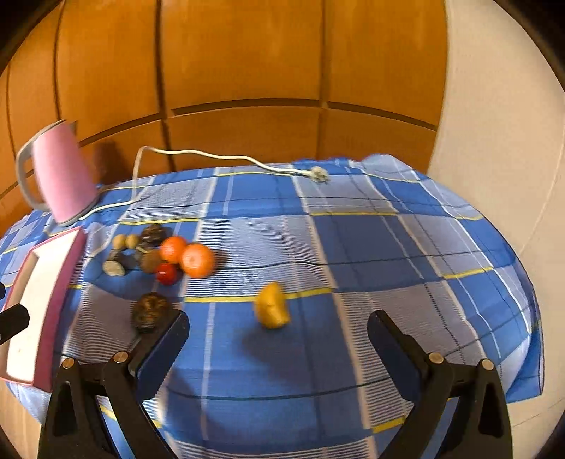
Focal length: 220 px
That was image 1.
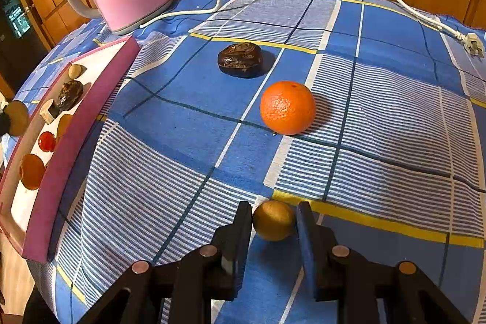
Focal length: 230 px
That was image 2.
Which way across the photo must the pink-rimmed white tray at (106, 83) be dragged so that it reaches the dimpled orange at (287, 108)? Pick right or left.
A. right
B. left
A
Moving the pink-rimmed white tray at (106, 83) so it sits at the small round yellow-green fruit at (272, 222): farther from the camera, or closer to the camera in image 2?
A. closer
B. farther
A
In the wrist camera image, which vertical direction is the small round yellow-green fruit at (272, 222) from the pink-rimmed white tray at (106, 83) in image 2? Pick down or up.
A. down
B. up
A
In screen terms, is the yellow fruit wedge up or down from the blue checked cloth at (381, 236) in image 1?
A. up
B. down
B
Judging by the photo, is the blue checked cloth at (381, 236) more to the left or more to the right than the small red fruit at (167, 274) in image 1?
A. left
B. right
B
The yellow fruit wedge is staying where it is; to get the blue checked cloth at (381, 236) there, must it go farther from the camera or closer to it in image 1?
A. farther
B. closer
B
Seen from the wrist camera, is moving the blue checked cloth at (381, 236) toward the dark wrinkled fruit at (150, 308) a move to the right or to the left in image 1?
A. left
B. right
A
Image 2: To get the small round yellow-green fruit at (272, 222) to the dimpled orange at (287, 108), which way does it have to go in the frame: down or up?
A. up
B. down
A
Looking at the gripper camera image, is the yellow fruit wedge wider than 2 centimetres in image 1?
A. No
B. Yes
B
